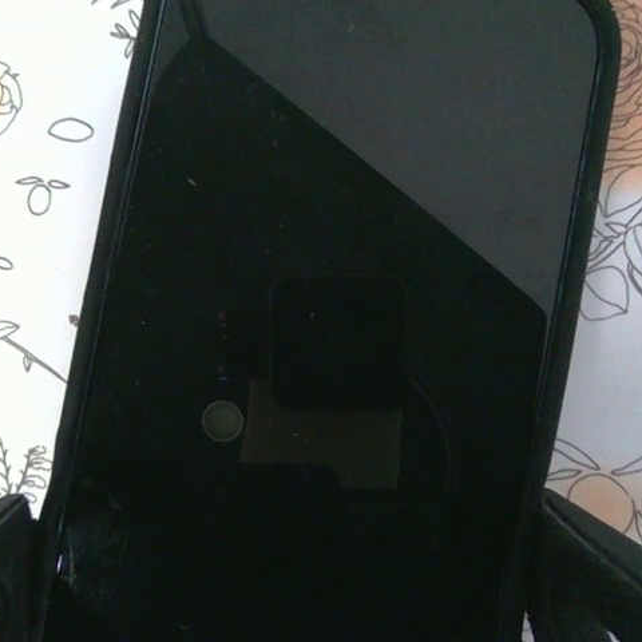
wrist image vertical delta from the gripper's centerline to the phone at (337, 280) - 0.040 metres up
the phone at (337, 280) z distance from camera - 0.089 metres
the phone at (337, 280) sideways correction - 0.008 metres right
